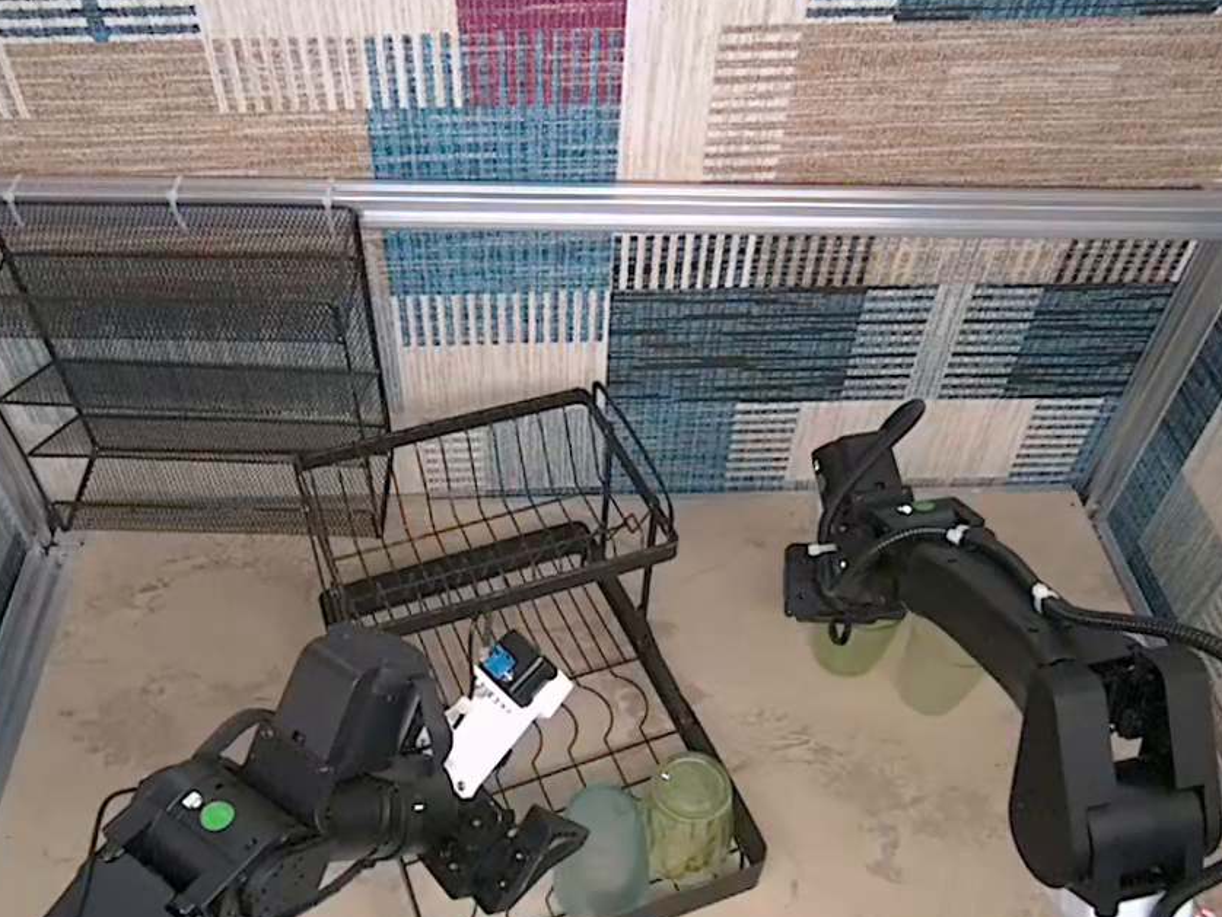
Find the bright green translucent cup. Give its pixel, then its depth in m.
(690, 793), 0.891 m
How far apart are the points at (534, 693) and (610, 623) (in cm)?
47.5
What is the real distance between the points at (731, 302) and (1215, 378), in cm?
47.0
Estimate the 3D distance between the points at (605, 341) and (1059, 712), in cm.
65.8
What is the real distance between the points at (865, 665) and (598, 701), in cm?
27.1
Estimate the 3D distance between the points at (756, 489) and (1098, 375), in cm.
37.2
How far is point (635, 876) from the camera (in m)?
0.859
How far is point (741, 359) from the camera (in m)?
1.148
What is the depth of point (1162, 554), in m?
1.171
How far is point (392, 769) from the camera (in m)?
0.580
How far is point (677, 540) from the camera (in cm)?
86.7
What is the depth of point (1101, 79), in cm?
91.6
